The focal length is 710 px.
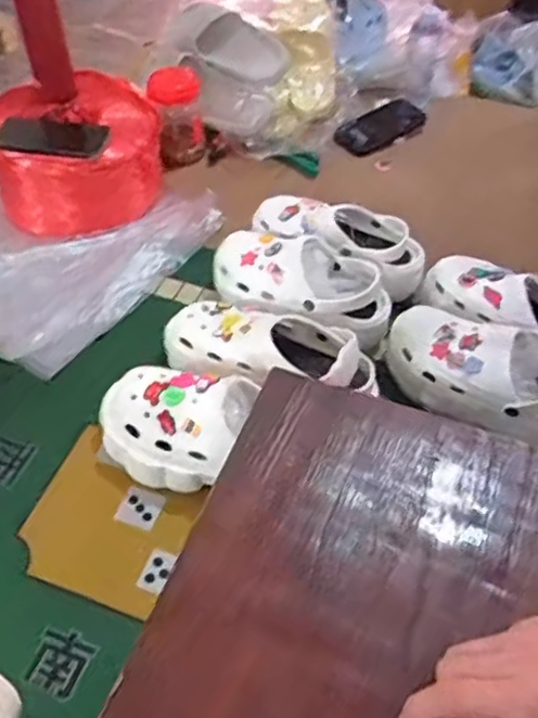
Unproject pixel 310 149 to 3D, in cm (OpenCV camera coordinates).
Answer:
(7.0, -35.6, 119.3)

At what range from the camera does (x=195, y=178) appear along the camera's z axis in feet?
3.719

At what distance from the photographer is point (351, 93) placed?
4.123 feet

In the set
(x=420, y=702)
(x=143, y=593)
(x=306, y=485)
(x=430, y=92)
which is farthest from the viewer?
(x=430, y=92)

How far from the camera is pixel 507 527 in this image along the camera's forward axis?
49.4cm

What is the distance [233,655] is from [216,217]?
742 mm

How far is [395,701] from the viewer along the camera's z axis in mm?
420

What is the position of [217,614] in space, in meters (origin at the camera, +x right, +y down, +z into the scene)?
(-0.032, 0.160, 0.447)

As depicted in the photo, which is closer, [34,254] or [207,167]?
[34,254]

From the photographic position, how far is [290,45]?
125.3cm

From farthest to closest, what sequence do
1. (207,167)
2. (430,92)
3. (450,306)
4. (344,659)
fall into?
(430,92), (207,167), (450,306), (344,659)

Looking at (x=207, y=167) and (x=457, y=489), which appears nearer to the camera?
(x=457, y=489)

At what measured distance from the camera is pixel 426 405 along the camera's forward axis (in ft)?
2.850

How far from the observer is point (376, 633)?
45.2cm

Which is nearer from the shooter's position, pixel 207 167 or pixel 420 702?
pixel 420 702

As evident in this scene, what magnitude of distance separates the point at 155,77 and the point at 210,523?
90.1 centimetres

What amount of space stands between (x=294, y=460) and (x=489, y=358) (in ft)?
1.321

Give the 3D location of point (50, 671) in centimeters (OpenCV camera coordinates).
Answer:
(-20.8, 29.7, 67.8)

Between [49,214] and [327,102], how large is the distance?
1.761 feet

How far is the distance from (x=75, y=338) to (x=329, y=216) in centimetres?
37.8

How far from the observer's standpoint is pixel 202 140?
3.857 ft

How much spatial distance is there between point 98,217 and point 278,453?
679 mm

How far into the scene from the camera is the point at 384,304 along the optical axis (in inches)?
36.82
